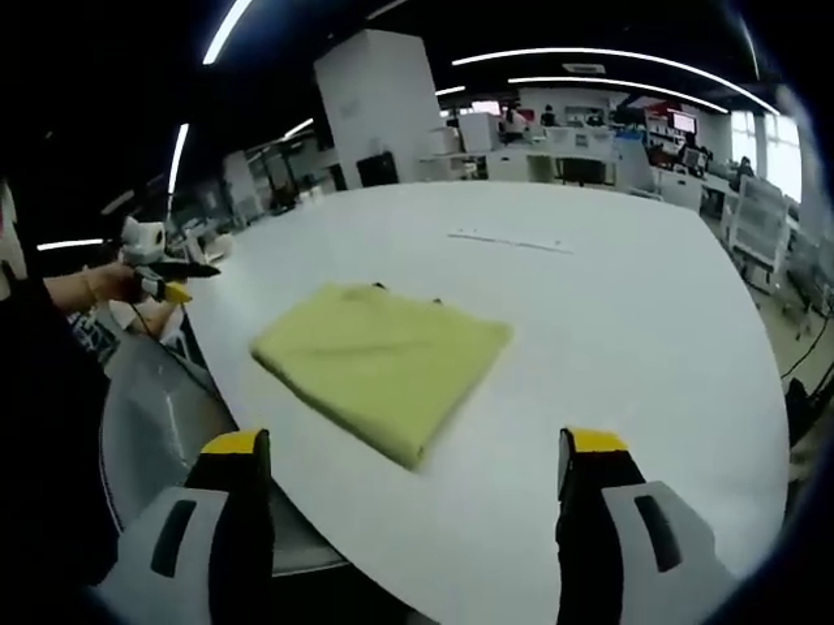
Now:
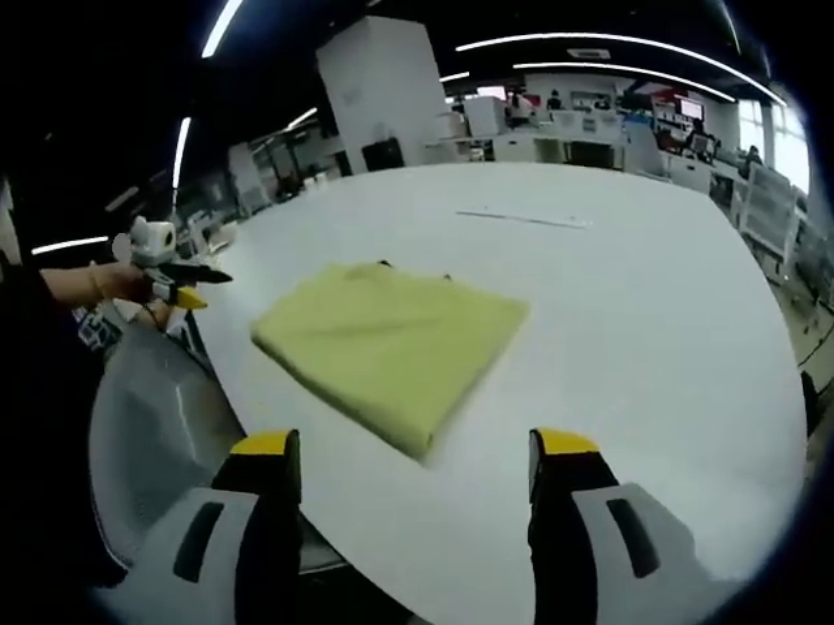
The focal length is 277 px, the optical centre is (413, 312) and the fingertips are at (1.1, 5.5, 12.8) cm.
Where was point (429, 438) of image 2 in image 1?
[420, 450]
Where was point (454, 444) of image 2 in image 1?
[443, 456]
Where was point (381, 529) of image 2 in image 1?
[377, 530]
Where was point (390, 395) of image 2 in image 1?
[384, 411]
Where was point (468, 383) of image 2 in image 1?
[456, 401]
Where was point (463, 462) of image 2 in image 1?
[452, 473]
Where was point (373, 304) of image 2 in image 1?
[368, 325]
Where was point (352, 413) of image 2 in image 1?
[349, 427]
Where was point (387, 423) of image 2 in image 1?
[382, 437]
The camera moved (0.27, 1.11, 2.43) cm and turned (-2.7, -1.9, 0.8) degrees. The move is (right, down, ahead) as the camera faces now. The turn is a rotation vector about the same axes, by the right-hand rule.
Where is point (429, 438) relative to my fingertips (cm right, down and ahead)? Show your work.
Same point in image 1: (420, 450)
Lens distortion: small
With the camera's turn undone = (420, 450) rotated by (2.7, 1.9, -0.8) degrees = (431, 434)
Disparity in y = 434 − 438 = -4 px, too small to triangulate
Depth by eye ≈ 20.8 cm
Right of the camera ≈ 1.3 cm
Down from the camera ≈ 10.3 cm
From the fingertips = (right, down, depth) − fingertips = (1.3, 10.3, 20.8) − (1.1, 5.5, 12.8) = (0.2, 4.8, 8.0) cm
Between the fingers? no
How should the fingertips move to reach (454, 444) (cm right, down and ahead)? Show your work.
Same point in image 1: (443, 456)
Lens distortion: small
With the camera's turn undone = (443, 456) rotated by (2.7, 1.9, -0.8) degrees = (453, 440)
Disparity in y = 440 − 444 = -4 px, too small to triangulate
Depth by eye ≈ 20.2 cm
Right of the camera ≈ 3.3 cm
Down from the camera ≈ 10.6 cm
From the fingertips = (right, down, depth) − fingertips = (3.3, 10.6, 20.2) − (1.1, 5.5, 12.8) = (2.2, 5.1, 7.4) cm
Between the fingers? no
